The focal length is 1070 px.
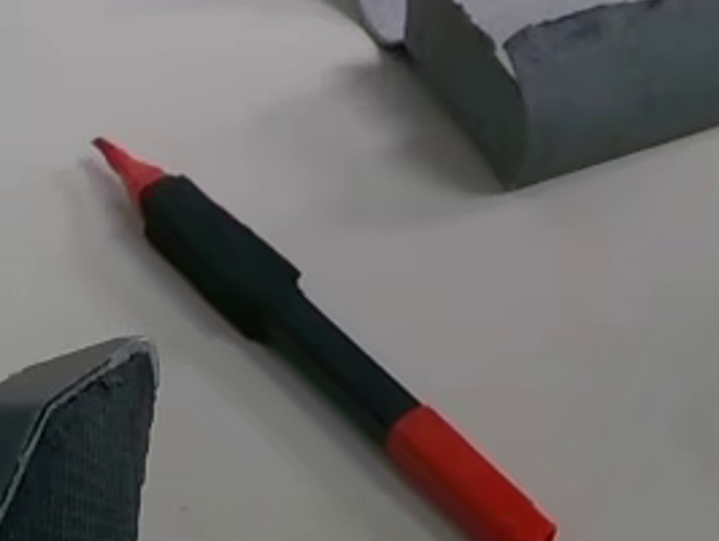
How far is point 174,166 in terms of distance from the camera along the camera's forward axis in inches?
9.64

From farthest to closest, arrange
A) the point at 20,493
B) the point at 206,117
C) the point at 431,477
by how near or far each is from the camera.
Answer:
1. the point at 206,117
2. the point at 431,477
3. the point at 20,493

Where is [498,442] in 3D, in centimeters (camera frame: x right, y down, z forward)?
(2.4, 3.1, 18.9)

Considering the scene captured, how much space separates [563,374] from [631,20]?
8.3cm

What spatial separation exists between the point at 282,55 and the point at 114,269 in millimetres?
86

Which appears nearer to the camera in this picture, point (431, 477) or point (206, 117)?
point (431, 477)

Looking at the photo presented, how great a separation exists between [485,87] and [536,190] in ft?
0.08

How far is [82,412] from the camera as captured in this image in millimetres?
82

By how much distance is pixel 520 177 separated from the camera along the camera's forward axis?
237 millimetres

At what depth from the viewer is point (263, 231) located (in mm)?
229

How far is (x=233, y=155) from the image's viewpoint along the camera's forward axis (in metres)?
0.25

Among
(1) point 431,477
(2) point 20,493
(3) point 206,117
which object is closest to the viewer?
(2) point 20,493

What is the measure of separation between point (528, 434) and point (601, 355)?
0.03m

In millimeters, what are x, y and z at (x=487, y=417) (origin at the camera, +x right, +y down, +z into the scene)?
(23, 27, 193)

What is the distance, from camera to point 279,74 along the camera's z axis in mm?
273

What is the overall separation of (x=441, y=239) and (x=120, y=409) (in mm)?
141

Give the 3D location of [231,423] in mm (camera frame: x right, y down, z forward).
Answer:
(-23, 28, 192)

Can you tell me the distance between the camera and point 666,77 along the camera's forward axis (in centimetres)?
24.1

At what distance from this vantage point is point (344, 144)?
25.1cm

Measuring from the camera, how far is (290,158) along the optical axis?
0.812ft

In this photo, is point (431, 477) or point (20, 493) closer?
point (20, 493)

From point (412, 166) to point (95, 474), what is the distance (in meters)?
0.17

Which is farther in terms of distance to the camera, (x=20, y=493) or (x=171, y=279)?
(x=171, y=279)
